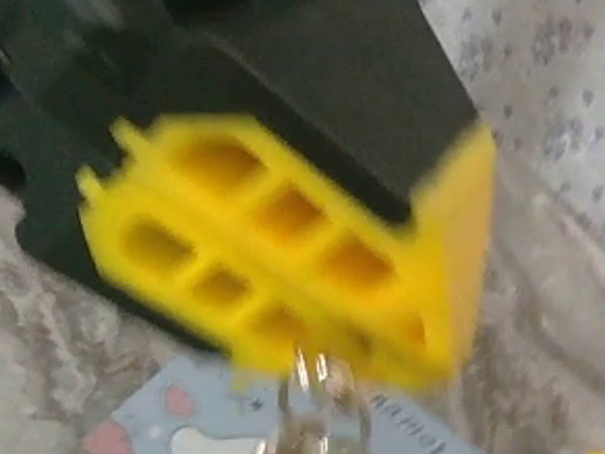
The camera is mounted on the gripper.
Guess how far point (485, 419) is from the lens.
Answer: 0.499 m
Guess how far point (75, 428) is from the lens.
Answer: 0.423 m
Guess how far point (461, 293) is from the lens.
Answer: 0.123 m
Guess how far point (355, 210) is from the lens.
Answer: 0.108 m
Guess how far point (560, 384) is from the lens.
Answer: 0.538 m
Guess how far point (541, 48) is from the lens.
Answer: 0.691 m
